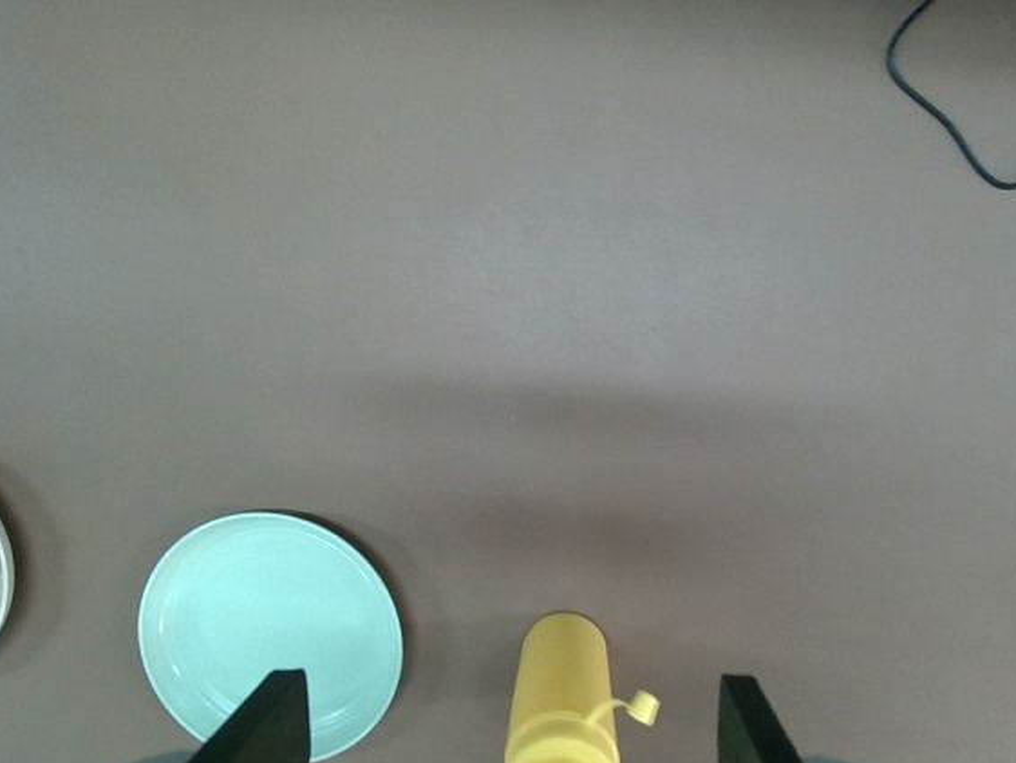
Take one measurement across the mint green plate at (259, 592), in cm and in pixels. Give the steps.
True span: about 19.5 cm
Edges: (142, 607), (401, 657)
Span in pixels = sqrt((401 - 142)^2 + (657 - 607)^2) = 264 px
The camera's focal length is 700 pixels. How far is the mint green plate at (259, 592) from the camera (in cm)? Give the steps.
Depth = focal length * true span / span in pixels = 700 * 19.5 / 264 = 51.7 cm
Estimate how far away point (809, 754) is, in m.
0.537
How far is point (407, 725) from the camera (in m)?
0.547
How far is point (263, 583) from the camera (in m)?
0.523
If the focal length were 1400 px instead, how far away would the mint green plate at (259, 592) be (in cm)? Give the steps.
Depth = focal length * true span / span in pixels = 1400 * 19.5 / 264 = 103.4 cm
